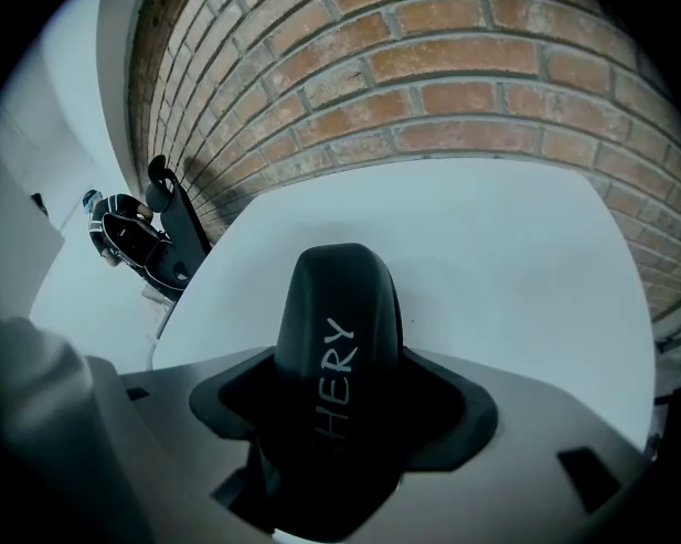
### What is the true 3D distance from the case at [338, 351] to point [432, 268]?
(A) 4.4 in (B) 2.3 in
A

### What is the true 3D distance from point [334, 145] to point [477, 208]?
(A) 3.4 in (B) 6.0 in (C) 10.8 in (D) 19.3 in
C

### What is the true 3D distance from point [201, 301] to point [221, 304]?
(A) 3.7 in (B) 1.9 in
A

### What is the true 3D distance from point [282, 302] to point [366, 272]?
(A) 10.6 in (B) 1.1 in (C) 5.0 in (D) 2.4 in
C

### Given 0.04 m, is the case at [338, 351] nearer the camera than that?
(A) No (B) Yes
A

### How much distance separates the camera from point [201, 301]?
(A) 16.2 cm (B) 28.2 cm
B

